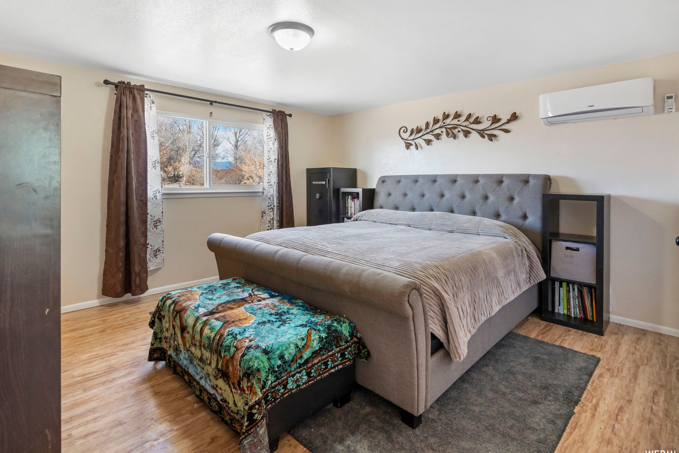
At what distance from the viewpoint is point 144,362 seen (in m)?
2.23

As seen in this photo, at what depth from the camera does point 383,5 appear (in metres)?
1.95

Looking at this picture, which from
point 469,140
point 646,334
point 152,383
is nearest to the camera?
point 152,383

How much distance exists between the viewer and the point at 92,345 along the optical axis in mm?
2453

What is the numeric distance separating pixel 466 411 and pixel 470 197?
7.41ft

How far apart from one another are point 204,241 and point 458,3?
3.27 meters

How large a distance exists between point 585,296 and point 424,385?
6.53ft

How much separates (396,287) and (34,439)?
1.17m

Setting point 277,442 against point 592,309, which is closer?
point 277,442

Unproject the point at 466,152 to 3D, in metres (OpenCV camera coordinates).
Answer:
(1.35, -0.79, 3.67)

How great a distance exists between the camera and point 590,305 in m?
2.75

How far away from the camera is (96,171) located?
314cm

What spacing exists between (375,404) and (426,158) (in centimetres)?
292

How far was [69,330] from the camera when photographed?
2.69 metres

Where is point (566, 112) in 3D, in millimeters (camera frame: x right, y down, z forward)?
(1853, -931, 2819)

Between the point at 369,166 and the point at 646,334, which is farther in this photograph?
the point at 369,166

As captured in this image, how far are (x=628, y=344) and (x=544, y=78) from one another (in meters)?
2.27

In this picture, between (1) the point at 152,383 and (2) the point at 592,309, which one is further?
(2) the point at 592,309

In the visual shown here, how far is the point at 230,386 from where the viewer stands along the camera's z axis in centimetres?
144

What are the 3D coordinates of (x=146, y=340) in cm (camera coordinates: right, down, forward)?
(-144, 84, 255)

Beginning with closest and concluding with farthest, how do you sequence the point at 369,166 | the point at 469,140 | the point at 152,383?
the point at 152,383 → the point at 469,140 → the point at 369,166

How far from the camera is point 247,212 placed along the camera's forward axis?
167 inches

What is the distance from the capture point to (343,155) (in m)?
5.00
